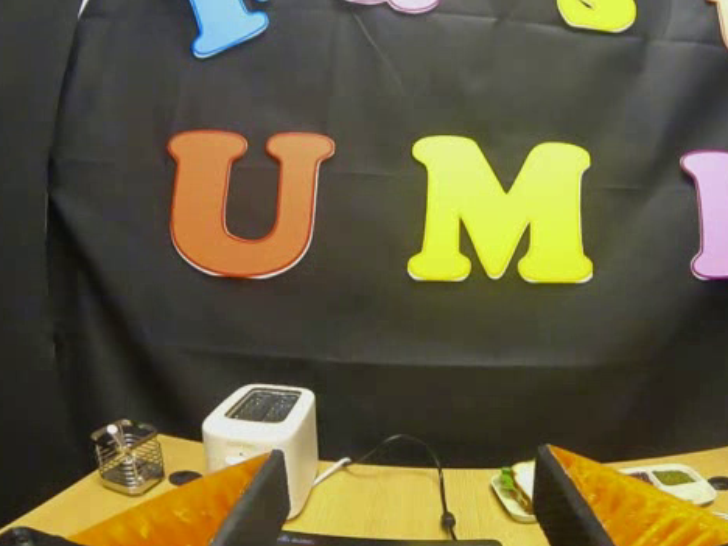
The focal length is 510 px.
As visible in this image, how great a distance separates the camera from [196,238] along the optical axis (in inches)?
33.26

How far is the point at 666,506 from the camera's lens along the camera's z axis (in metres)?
0.095

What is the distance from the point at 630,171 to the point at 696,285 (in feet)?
0.929

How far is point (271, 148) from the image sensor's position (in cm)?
85.6

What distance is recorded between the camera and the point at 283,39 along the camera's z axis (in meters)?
0.861

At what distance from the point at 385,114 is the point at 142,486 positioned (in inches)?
31.14

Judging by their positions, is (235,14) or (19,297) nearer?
(19,297)

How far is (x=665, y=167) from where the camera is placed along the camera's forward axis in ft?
2.688

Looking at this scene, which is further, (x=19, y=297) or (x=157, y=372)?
(x=157, y=372)

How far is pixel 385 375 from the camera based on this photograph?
850mm

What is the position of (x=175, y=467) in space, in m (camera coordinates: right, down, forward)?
(-0.299, 0.343, 0.679)

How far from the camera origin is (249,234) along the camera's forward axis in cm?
85.5

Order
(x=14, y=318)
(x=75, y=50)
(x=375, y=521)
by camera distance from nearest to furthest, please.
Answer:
(x=375, y=521)
(x=14, y=318)
(x=75, y=50)

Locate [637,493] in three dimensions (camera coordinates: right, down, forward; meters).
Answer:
(0.070, 0.069, 0.105)

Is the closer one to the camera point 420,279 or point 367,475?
point 367,475

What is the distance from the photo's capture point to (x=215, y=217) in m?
0.848

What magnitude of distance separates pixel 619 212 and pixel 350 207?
0.499 meters

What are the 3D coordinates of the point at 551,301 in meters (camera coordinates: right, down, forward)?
(0.330, 0.060, 0.833)

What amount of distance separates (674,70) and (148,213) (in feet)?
3.638

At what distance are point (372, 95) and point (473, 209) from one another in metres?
0.302

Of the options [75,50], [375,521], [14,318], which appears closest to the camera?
[375,521]

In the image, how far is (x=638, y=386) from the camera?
805 mm

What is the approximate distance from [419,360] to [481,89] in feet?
1.883
